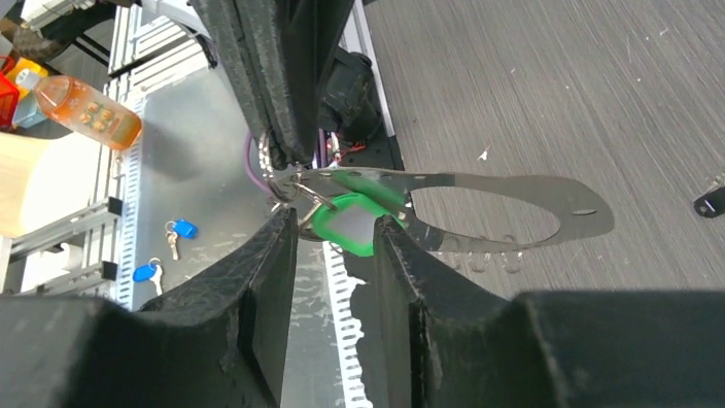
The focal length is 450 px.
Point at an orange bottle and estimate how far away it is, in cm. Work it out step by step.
Position in the image: (73, 103)
Edges: (67, 126), (89, 85)
Apparent size = √((89 - 67)² + (126 - 85)²) = 47 px
Actual size ≈ 7.6 cm
Depth = focal length · actual size / apparent size = 450 · 7.6 / 47 = 72.8 cm
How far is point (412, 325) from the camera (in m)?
0.072
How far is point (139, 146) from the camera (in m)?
0.826
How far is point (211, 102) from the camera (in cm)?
78.9
